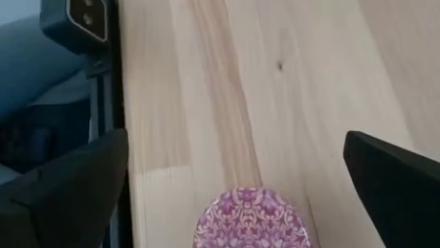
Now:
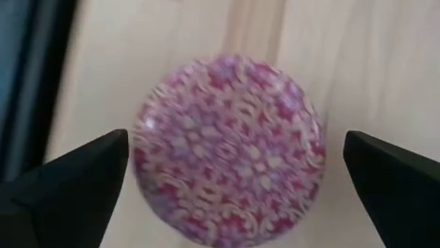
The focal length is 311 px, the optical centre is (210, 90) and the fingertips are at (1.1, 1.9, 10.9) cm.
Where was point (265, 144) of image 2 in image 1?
[268, 235]
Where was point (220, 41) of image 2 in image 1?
[224, 178]
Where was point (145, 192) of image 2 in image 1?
out of view
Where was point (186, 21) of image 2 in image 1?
[198, 174]
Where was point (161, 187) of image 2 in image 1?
out of view
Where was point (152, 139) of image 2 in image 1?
out of view
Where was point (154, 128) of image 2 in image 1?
out of view
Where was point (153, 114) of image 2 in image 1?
[200, 246]
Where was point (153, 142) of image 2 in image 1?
out of view
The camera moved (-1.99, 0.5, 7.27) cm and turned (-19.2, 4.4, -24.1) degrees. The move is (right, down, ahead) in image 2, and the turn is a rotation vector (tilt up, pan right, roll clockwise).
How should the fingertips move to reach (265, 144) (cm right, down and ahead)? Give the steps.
Match in image 1: (268, 235)
Lens distortion: small
Without the rotation = (268, 235) rotated by (19.2, -4.4, 24.1) degrees = (202, 129)
Parallax in x = 202 − 265 = -63 px
Pixels from centre = 202 − 210 = -8 px
Depth = (focal length × move right − pixels from centre × move ahead) / parallax = (311 × (-1.99) − (-8) × 7.27) / (-63) = (-618.89 − (-58.16)) / (-63) = -560.73 / (-63) = 8.9 cm
Right of the camera = (x − centre x) × depth / focal length = (265 − 210) × 8.9 / 311 = 1.6 cm
Down from the camera = (y − centre y) × depth / focal length = (144 − 90) × 8.9 / 311 = 1.5 cm
From the fingertips = (right, down, depth) − fingertips = (1.6, 1.5, 8.9) − (1.1, 1.9, 10.9) = (0.5, -0.4, -2.0) cm
Between the fingers? yes
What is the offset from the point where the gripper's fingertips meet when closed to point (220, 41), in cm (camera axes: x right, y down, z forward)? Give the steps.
Match in image 1: (224, 178)
Lens distortion: small
Without the rotation = (224, 178) rotated by (19.2, -4.4, 24.1) degrees = (186, 68)
Parallax in x = 186 − 220 = -34 px
Pixels from centre = 186 − 210 = -24 px
Depth = (focal length × move right − pixels from centre × move ahead) / parallax = (311 × (-1.99) − (-24) × 7.27) / (-34) = (-618.89 − (-174.48)) / (-34) = -444.41 / (-34) = 13.1 cm
Right of the camera = (x − centre x) × depth / focal length = (220 − 210) × 13.1 / 311 = 0.4 cm
Down from the camera = (y − centre y) × depth / focal length = (41 − 90) × 13.1 / 311 = -2.1 cm
From the fingertips = (right, down, depth) − fingertips = (0.4, -2.1, 13.1) − (1.1, 1.9, 10.9) = (-0.7, -4.0, 2.2) cm
Between the fingers? no
